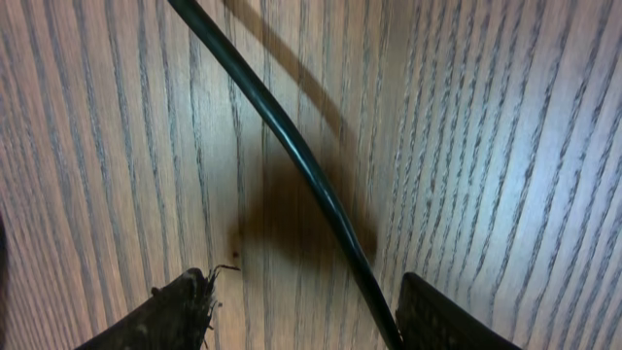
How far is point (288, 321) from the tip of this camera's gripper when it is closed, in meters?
0.035

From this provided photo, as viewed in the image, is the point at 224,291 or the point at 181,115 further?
the point at 224,291

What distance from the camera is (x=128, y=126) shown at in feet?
0.330

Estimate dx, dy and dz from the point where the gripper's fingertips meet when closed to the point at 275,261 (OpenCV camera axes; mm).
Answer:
(-11, -4, 17)

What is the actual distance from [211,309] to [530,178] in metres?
0.120

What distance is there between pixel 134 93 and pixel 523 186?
12.3cm

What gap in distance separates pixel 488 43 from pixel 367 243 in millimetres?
69

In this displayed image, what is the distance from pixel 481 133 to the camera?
0.093m

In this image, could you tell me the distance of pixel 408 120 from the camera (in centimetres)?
9.3

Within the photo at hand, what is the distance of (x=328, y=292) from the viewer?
0.377 ft

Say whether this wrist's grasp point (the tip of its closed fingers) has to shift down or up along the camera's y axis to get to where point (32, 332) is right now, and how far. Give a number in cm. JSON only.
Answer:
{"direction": "down", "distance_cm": 3.3}

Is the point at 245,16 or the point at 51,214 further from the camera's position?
the point at 51,214

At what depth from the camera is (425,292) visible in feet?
0.256

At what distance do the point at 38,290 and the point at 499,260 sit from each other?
0.175 meters

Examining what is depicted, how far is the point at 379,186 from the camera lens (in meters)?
0.100

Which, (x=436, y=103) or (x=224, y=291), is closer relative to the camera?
(x=436, y=103)

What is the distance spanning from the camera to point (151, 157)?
0.338 ft

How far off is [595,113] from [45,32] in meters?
0.161

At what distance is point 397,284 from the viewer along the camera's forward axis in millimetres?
111

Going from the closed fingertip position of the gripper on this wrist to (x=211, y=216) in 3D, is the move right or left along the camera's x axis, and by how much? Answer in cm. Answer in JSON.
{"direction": "left", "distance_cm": 3.3}

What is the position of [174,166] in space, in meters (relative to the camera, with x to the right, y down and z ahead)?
(-0.044, -0.002, 0.103)

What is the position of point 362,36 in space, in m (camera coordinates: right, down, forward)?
(0.015, -0.038, 0.087)

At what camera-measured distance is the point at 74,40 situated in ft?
0.305

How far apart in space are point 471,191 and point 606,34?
0.172 feet

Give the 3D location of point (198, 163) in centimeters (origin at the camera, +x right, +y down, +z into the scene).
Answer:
(-3.6, -0.3, 10.3)
